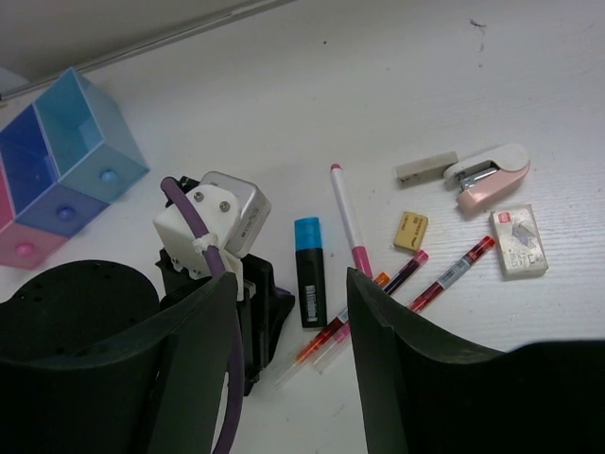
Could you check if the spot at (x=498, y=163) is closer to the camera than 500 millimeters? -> Yes
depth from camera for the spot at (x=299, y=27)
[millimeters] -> 470 millimeters
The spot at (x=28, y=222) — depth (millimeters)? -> 447 millimeters
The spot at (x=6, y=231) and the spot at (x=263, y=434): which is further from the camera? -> The spot at (x=6, y=231)
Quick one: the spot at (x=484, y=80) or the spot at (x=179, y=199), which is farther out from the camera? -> The spot at (x=484, y=80)
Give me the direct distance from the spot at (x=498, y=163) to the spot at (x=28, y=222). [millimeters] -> 517 millimeters
